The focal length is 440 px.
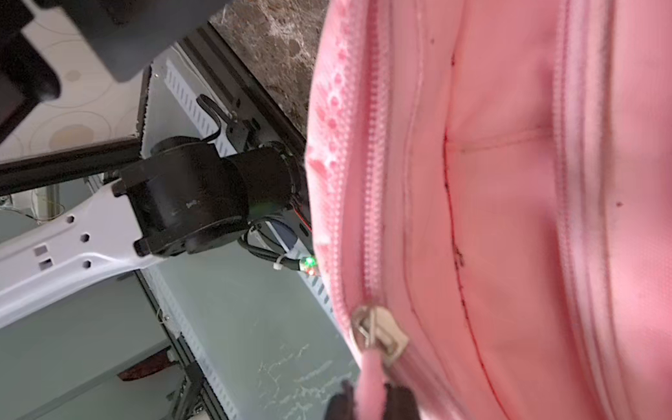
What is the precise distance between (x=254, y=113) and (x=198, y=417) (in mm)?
585

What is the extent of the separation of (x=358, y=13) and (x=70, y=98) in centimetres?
65.5

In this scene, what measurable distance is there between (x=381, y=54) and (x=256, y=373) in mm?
611

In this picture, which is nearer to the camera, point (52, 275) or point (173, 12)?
point (173, 12)

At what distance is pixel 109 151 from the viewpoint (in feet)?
2.32

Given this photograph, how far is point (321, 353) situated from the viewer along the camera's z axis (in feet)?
1.66

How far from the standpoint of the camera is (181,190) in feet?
1.12

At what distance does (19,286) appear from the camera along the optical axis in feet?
1.05

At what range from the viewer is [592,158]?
0.11m

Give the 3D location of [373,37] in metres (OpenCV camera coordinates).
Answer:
(0.008, -0.032, 0.084)

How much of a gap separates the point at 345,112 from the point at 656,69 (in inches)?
2.81

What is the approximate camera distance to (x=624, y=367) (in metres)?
0.12

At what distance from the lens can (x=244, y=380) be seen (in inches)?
26.33

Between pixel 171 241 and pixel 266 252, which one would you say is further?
pixel 266 252

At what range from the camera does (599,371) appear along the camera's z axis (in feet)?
0.42

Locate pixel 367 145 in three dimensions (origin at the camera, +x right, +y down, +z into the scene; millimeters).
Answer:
(7, -13, 91)

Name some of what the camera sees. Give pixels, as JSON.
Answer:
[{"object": "metal zipper slider", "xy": [379, 335]}]

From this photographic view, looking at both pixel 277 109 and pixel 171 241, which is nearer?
pixel 171 241
